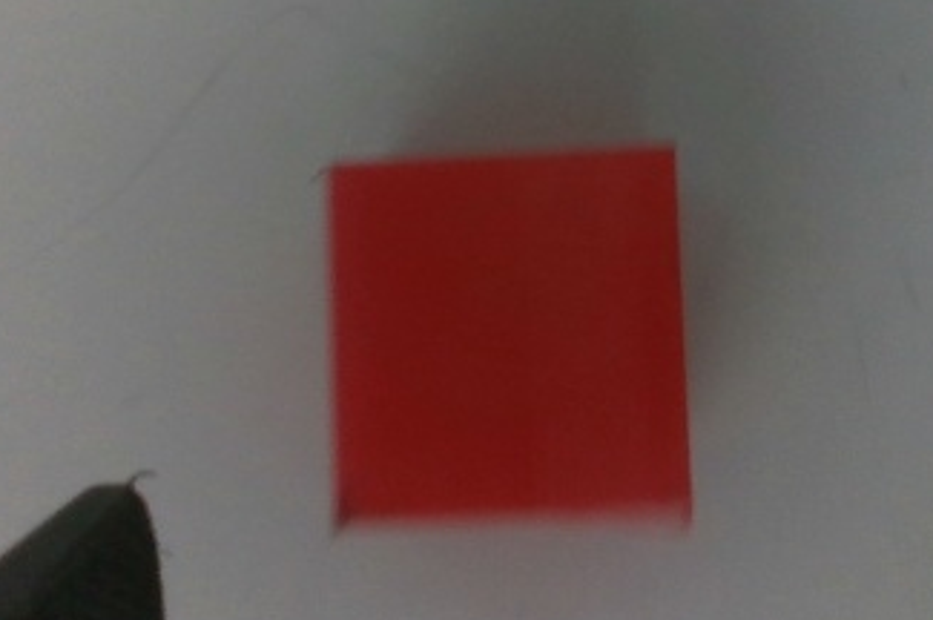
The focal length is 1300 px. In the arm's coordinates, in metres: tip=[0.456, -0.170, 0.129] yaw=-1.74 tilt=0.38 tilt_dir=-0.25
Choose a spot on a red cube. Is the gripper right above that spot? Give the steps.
Red cube: pixel (503, 256)
Spot straight below the gripper: (532, 465)
Offset right in the image ≈ -0.003 m
Offset up in the image ≈ 0.029 m
Image right, in the arm's axes = (cos(yaw), sin(yaw)) = (cos(-1.74), sin(-1.74)) = (-0.168, -0.986)
Image up, in the arm's axes = (-sin(yaw), cos(yaw)) = (0.986, -0.168)
Move = offset right × image right + offset up × image up = -0.003 × (-0.168, -0.986) + 0.029 × (0.986, -0.168) = (0.029, -0.002) m
Target = tip + move = (0.456, -0.170) + (0.029, -0.002) = (0.485, -0.172) m
Length of the move = √(0.029² + (-0.002)²) = 0.029 m
Lined up (within 0.02 m)? 0.029 ≥ 0.02, so no
